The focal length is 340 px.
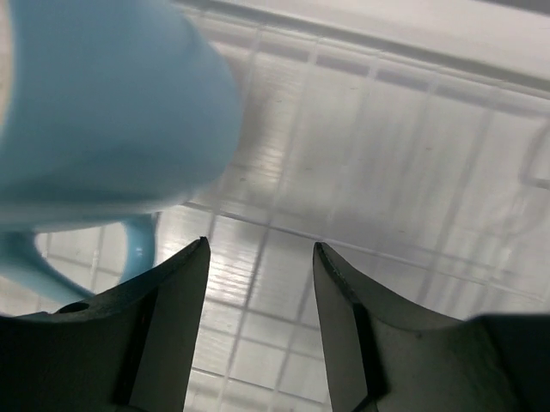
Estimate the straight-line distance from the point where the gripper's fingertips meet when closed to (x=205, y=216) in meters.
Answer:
0.067

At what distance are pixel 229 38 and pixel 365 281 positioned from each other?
0.510 feet

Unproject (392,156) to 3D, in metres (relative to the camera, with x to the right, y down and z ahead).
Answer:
(0.067, -0.029, 0.190)

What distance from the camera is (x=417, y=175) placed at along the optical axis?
0.190 m

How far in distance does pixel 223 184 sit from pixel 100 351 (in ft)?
0.482

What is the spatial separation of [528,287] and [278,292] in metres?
0.147

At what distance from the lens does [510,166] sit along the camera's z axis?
18.5 centimetres

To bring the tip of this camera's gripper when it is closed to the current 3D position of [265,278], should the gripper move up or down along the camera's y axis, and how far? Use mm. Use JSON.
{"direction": "down", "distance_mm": 26}

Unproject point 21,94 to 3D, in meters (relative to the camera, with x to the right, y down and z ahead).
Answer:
(-0.069, -0.031, 0.091)

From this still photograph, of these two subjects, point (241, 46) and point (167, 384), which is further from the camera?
point (241, 46)

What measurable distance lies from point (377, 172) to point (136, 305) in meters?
0.152

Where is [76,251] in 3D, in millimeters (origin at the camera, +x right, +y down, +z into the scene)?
(-128, 28, 216)

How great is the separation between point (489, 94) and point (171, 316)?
19.2 cm

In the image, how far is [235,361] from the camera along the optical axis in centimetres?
21.9

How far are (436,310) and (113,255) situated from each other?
0.204 meters

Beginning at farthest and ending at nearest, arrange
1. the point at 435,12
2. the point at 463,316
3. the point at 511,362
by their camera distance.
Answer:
the point at 463,316, the point at 435,12, the point at 511,362

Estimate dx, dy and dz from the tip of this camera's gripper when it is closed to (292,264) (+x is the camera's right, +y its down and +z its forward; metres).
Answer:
(0.017, 0.017, 0.056)

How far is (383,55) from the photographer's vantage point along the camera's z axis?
18.1 cm

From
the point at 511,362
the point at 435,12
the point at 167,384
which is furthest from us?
the point at 435,12

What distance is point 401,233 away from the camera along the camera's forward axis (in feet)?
0.644

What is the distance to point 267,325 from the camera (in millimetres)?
213

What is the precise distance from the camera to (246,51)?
187mm

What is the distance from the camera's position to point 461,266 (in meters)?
0.196

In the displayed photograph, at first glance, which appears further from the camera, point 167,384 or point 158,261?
point 158,261

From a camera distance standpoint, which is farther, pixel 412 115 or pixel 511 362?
pixel 412 115

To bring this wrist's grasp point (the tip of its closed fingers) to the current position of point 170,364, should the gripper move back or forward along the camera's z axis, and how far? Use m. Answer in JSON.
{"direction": "back", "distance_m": 0.051}

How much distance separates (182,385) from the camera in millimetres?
111
